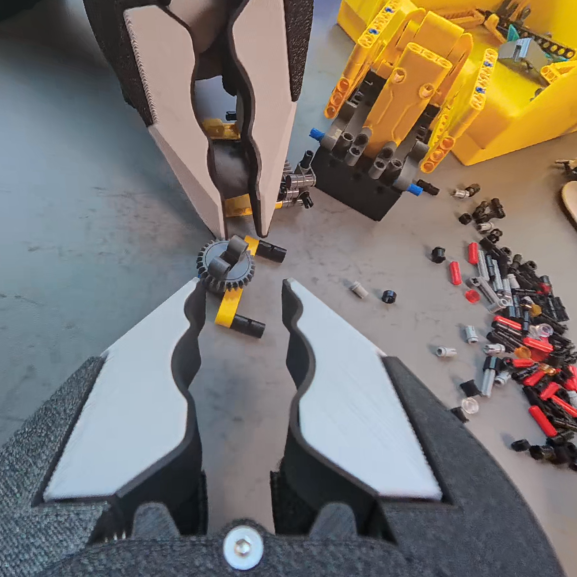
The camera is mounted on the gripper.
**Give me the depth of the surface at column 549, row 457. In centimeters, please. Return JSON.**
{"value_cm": 19.0}

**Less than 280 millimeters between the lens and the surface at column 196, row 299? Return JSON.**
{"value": true}

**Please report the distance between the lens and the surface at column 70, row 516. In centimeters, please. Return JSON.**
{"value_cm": 5.2}

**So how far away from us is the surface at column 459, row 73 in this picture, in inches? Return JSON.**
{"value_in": 10.1}

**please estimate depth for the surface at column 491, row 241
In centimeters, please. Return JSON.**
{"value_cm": 25.8}

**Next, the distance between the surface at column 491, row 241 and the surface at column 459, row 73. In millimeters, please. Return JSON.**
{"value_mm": 109}

